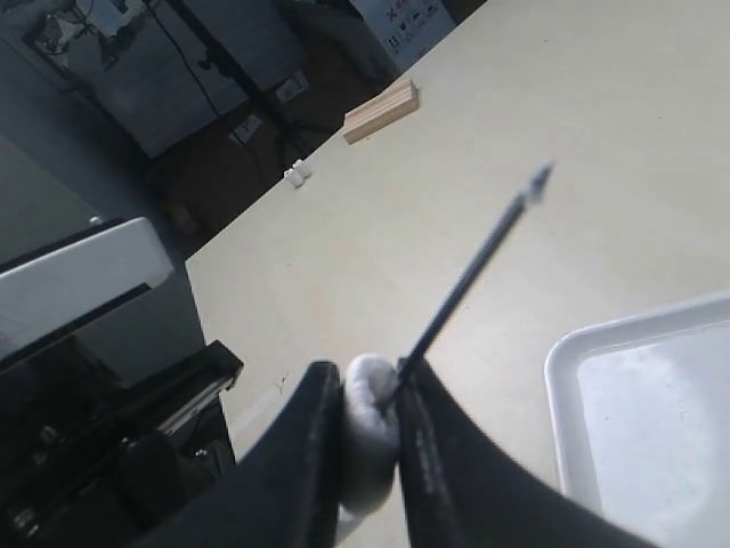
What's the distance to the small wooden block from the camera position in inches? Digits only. 30.0
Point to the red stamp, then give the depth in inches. can't see any red stamp
